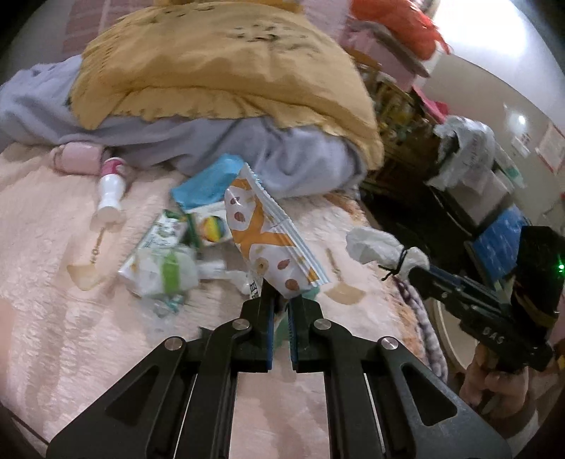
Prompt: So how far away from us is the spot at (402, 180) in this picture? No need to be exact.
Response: Approximately 50 in

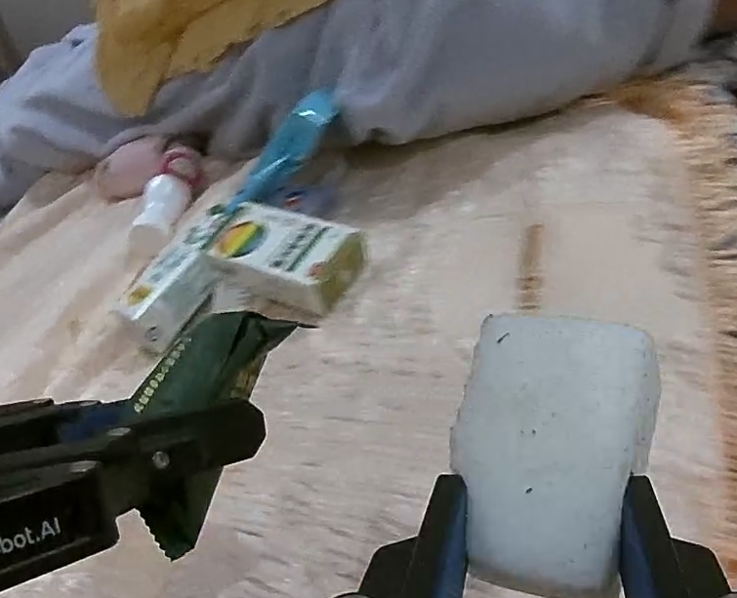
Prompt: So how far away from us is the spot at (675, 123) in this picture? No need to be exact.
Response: Approximately 13 in

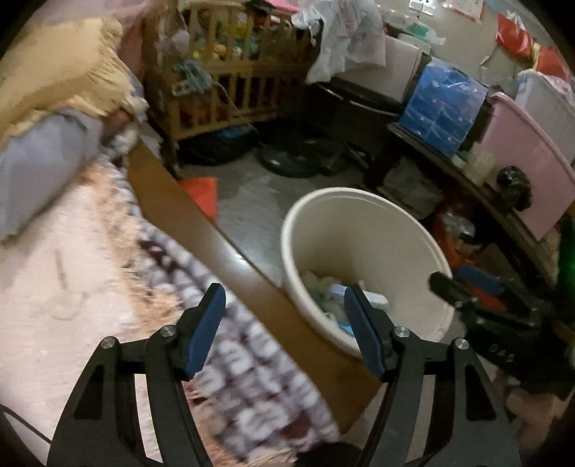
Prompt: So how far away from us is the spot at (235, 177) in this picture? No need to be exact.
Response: Approximately 41 in

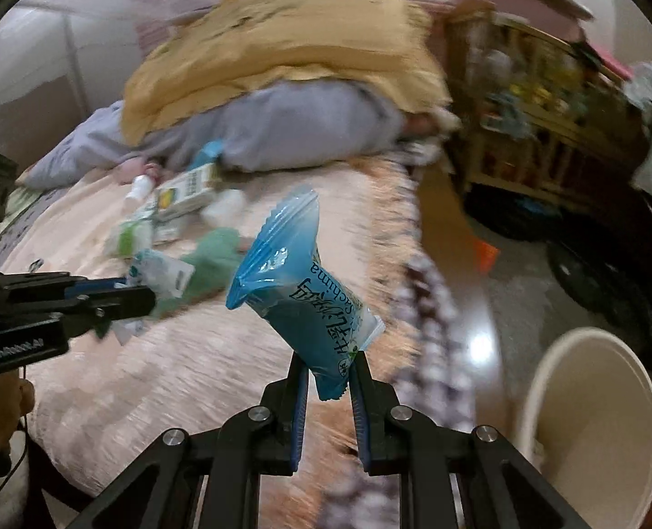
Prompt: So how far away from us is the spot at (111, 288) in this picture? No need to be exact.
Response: Approximately 5 in

